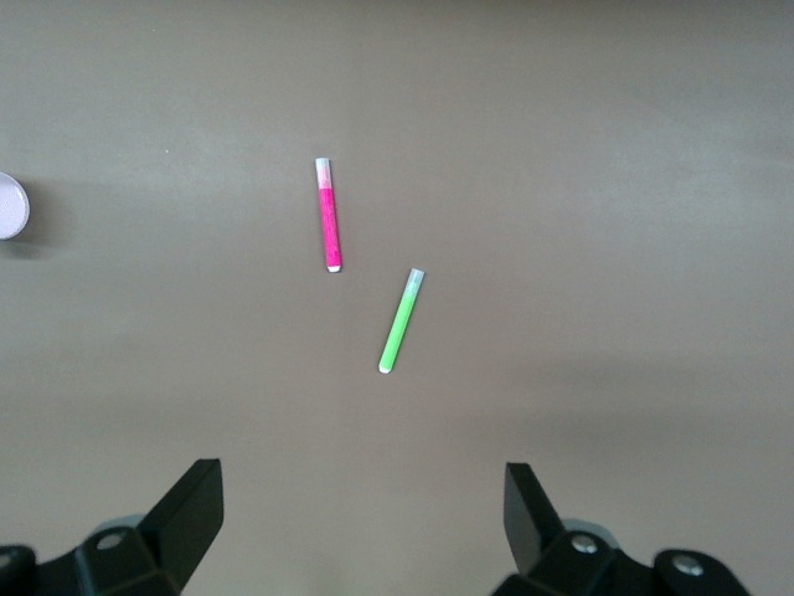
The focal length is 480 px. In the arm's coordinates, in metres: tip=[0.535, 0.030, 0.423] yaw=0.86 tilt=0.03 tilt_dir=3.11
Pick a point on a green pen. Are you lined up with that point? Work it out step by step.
Green pen: at (414, 279)
Where the gripper would land: (394, 317)
Offset right in the picture: about 0.025 m
Offset up in the picture: about 0.045 m
Picture right, in the arm's axes = (cos(yaw), sin(yaw)) = (cos(0.86), sin(0.86)) = (0.652, 0.758)
Picture up, in the arm's axes = (-sin(yaw), cos(yaw)) = (-0.758, 0.652)
Move = offset right * picture right + offset up * picture up = 0.025 * (0.652, 0.758) + 0.045 * (-0.758, 0.652) = (-0.018, 0.048) m
Goal = tip + move = (0.535, 0.030) + (-0.018, 0.048) = (0.517, 0.078) m
Distance to move = sqrt((-0.018)^2 + 0.048^2) = 0.051 m
Lined up (within 0.02 m)? 0.051 >= 0.02, so no
